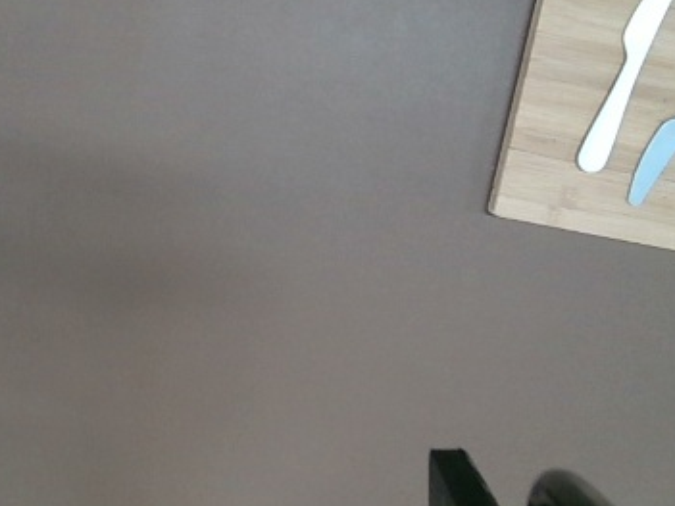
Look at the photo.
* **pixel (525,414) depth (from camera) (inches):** 26.4
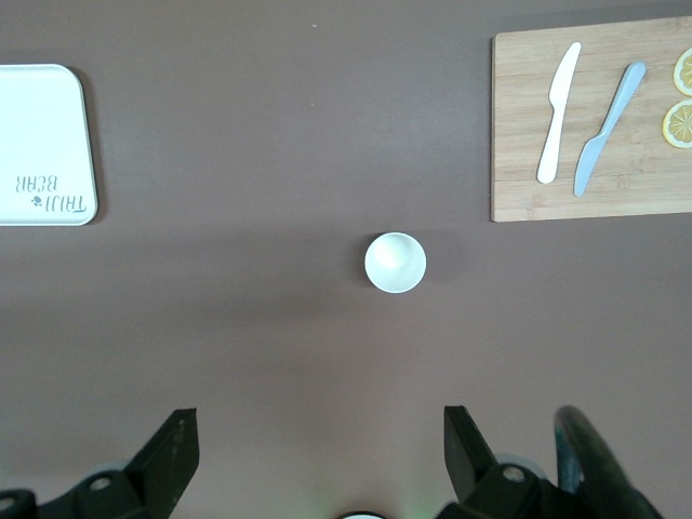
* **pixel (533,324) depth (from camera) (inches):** 24.1
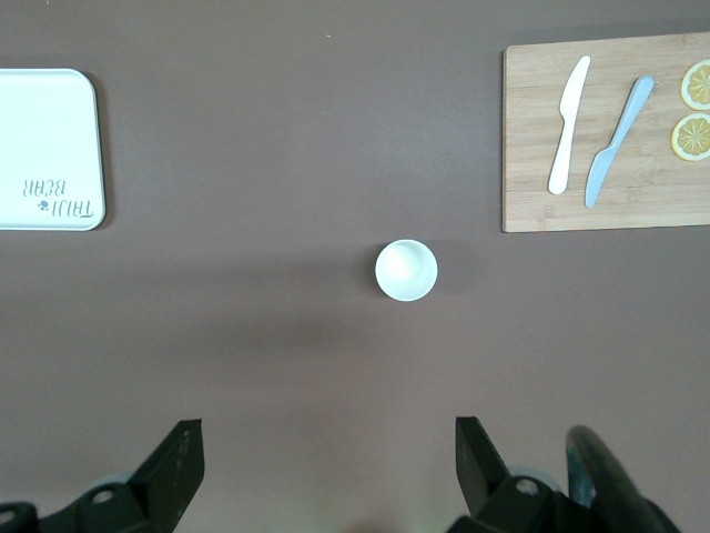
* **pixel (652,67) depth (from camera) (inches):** 21.4
